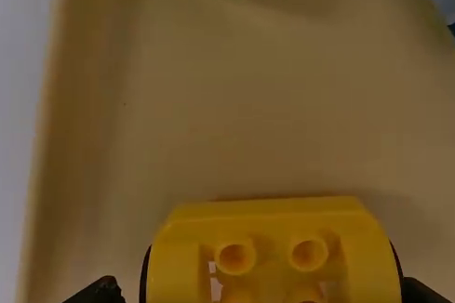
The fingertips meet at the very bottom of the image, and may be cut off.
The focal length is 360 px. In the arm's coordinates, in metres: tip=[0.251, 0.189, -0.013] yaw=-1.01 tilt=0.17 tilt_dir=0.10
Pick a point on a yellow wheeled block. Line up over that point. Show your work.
Yellow wheeled block: at (271, 287)
Where the gripper would land: (257, 297)
Gap right in the image ≈ 0.003 m
Gap up in the image ≈ 0.006 m
Image right, in the arm's axes = (cos(yaw), sin(yaw)) = (cos(-1.01), sin(-1.01)) = (0.532, -0.847)
Image up, in the arm's axes = (-sin(yaw), cos(yaw)) = (0.847, 0.532)
Move = gap right * image right + gap up * image up = 0.003 * (0.532, -0.847) + 0.006 * (0.847, 0.532) = (0.007, 0.001) m
Target = tip + move = (0.251, 0.189) + (0.007, 0.001) = (0.258, 0.190) m
Distance to move = sqrt(0.007^2 + 0.001^2) = 0.007 m
Lined up before moving (within 0.02 m)? 0.007 < 0.02, so yes
